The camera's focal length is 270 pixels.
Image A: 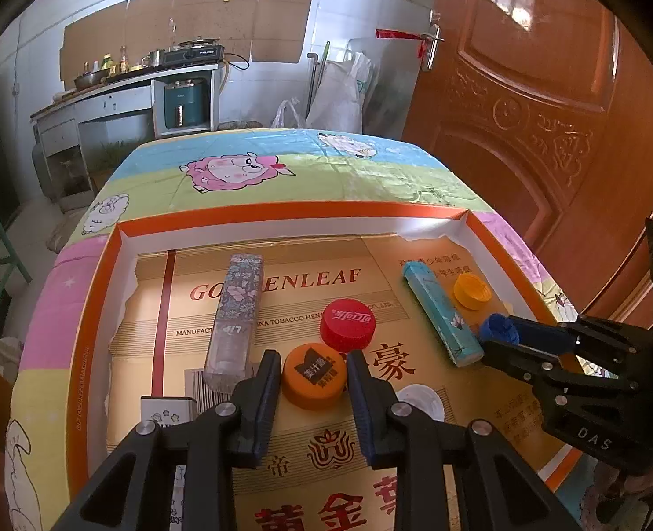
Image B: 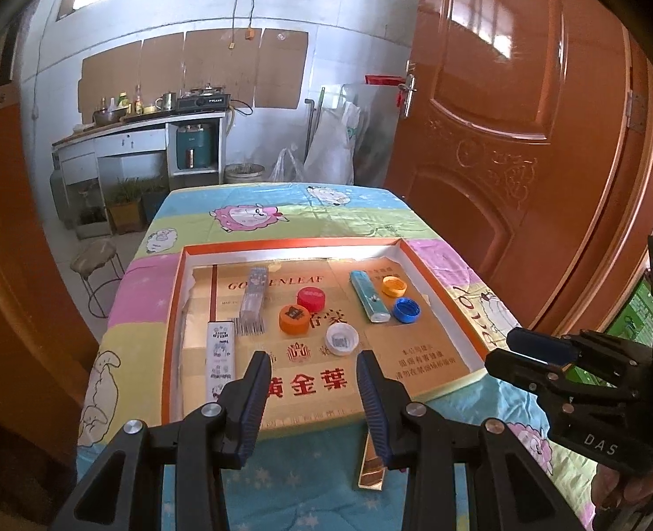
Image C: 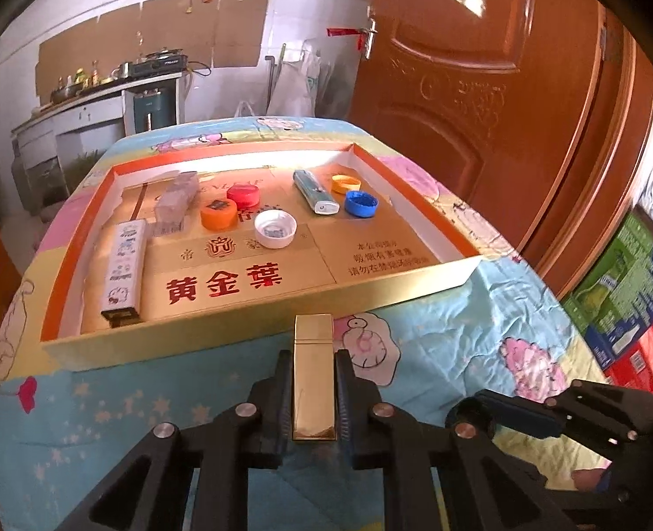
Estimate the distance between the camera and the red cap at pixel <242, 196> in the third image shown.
218 mm
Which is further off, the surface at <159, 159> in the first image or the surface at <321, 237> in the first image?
the surface at <159, 159> in the first image
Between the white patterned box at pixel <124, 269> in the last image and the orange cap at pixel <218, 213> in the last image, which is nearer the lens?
the white patterned box
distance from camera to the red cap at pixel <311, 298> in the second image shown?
279 mm
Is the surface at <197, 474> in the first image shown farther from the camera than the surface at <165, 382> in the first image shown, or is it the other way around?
the surface at <165, 382> in the first image shown
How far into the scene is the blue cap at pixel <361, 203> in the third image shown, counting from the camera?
256 mm
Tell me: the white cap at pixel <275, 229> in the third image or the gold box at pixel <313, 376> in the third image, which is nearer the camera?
the gold box
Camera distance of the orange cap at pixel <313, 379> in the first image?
110 mm
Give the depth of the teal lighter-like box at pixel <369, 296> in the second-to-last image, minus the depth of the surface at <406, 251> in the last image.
73 mm
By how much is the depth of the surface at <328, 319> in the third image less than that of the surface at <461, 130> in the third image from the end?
520 mm
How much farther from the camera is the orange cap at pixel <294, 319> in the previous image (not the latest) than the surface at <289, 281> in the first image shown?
77 mm
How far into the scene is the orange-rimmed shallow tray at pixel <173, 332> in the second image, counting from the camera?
210 mm
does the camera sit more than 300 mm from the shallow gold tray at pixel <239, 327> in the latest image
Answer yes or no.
no
